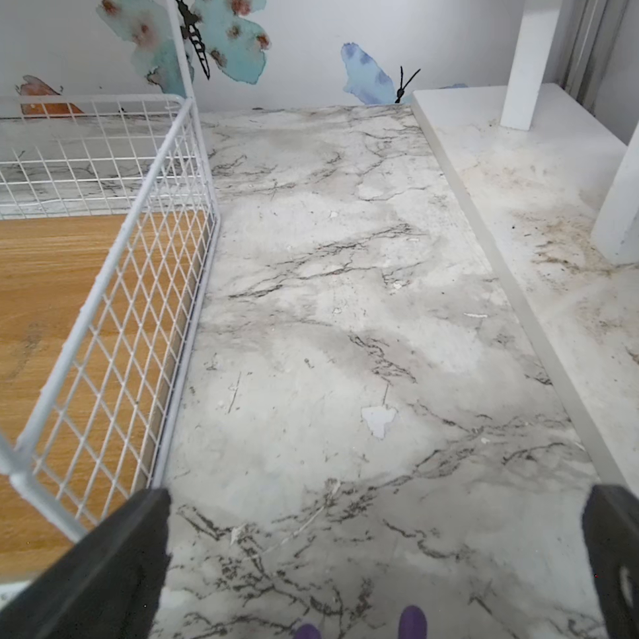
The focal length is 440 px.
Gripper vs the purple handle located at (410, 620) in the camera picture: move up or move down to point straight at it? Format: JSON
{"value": "down"}
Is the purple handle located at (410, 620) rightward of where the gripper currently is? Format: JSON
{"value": true}
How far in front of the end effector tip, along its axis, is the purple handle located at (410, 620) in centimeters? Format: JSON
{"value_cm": 1.1}
